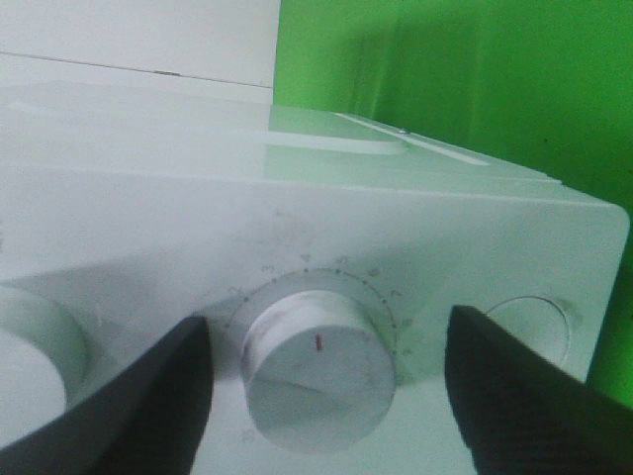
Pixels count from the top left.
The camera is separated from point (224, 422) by 0.137 metres.
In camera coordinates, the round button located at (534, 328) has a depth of 0.147 metres.
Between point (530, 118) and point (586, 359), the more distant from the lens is point (530, 118).
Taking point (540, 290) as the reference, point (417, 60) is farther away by 0.175 metres.
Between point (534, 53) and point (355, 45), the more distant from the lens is point (355, 45).
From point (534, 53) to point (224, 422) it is 0.190 metres.
